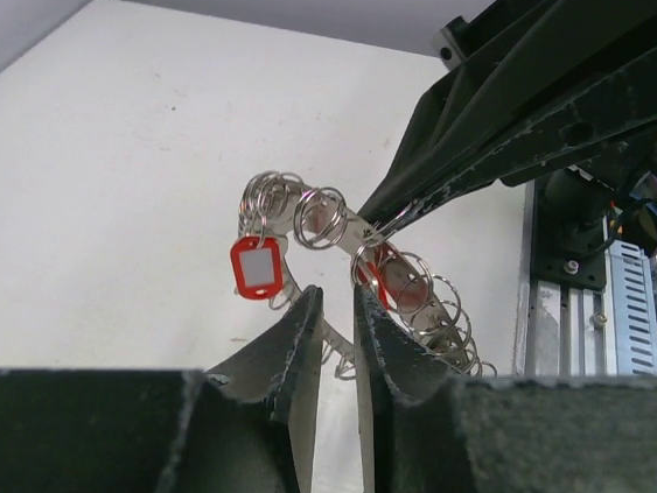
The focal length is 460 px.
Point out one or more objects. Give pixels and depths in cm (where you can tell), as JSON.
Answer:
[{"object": "red-headed key", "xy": [254, 267], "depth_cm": 19.4}, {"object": "keyring", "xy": [421, 304]}]

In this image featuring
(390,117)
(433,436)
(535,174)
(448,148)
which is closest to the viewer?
(433,436)

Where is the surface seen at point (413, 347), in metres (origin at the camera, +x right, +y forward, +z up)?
(0.017, 0.093, -0.021)

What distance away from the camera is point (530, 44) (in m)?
0.141

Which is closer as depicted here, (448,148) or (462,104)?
(448,148)

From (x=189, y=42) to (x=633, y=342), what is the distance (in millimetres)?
670

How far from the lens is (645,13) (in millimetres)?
124

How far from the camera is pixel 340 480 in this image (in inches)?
13.35

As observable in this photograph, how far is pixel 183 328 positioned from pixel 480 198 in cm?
33.3

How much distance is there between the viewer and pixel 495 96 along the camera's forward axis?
14.9cm

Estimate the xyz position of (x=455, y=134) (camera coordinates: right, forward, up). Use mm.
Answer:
(44, 155, 38)

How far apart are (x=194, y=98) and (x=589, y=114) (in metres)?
0.539

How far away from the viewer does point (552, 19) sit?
13.6cm

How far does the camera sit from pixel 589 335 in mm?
410

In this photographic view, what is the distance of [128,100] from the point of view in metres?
0.589

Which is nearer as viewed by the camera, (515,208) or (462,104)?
(462,104)

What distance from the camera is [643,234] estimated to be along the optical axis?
480 mm

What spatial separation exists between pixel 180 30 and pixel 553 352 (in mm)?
661
